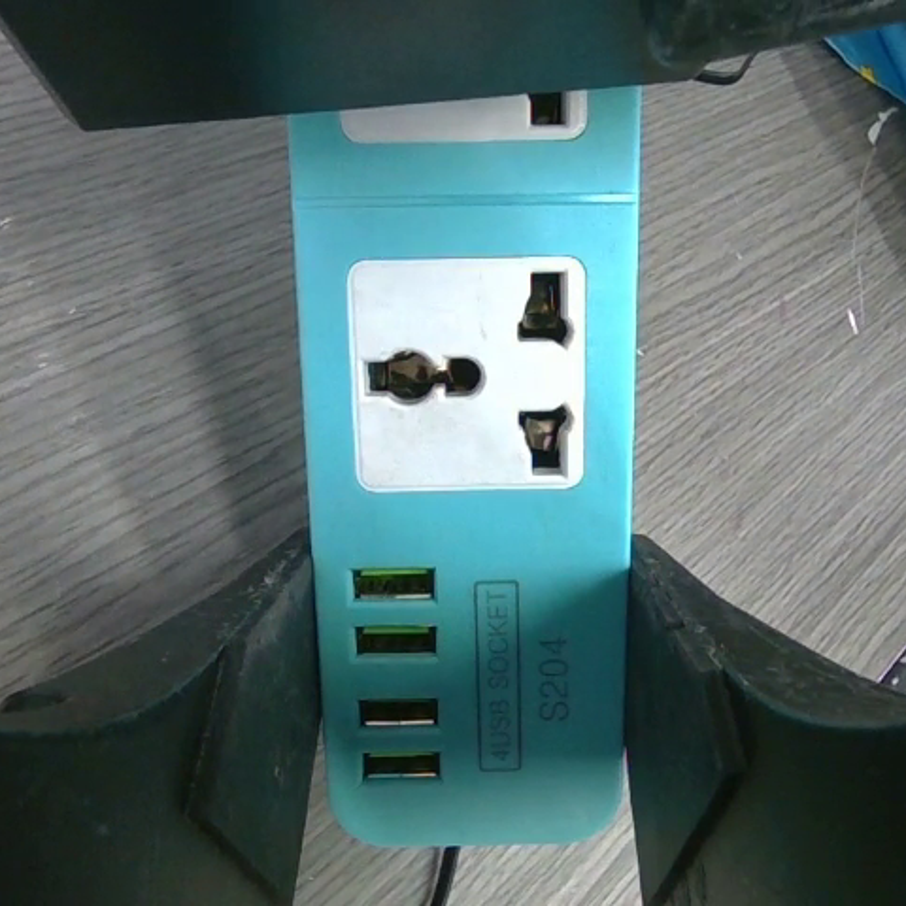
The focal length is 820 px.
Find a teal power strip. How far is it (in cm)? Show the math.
Position in the image: (472, 476)
Endpoints: (465, 133), (465, 844)
Size in the image = 844 - 133 = 711 px
True size ≈ 10.8 cm
Depth = focal length · true size / size in the image = 820 · 10.8 / 711 = 12.5 cm
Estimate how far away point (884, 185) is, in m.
0.297
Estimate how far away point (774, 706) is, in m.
0.069
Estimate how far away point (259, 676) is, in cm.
10.1
